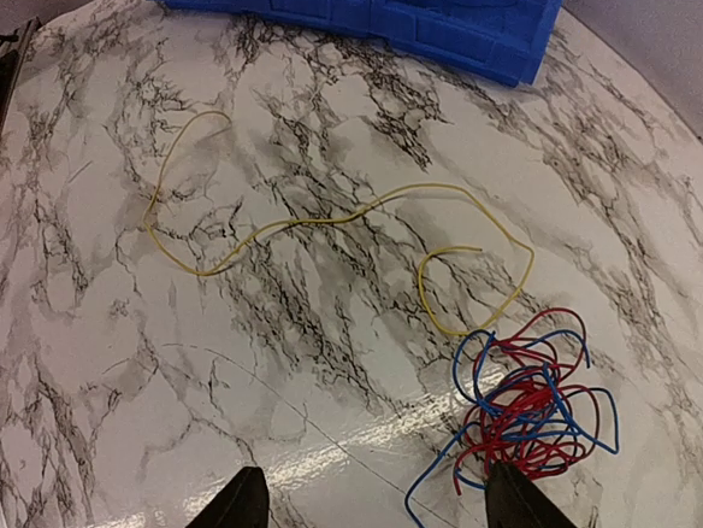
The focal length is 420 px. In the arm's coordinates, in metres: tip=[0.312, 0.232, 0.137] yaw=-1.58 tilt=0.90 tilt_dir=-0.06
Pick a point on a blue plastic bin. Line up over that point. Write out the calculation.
Blue plastic bin: at (490, 34)
Going straight down, the gripper lands at: (366, 476)
Gap right in the picture ~ 0.100 m
Gap up in the picture ~ 0.309 m
Picture right, in the arm's axes = (cos(yaw), sin(yaw)) = (cos(-1.58), sin(-1.58)) = (-0.009, -1.000)
Picture up, in the arm's axes = (-sin(yaw), cos(yaw)) = (1.000, -0.009)
Move = gap right * picture right + gap up * picture up = 0.100 * (-0.009, -1.000) + 0.309 * (1.000, -0.009) = (0.308, -0.103) m
New position = tip + move = (0.312, 0.232) + (0.308, -0.103) = (0.620, 0.129) m
Length of the move = sqrt(0.308**2 + (-0.103)**2) = 0.325 m
Already lined up (within 0.02 m)? 0.325 >= 0.02, so no
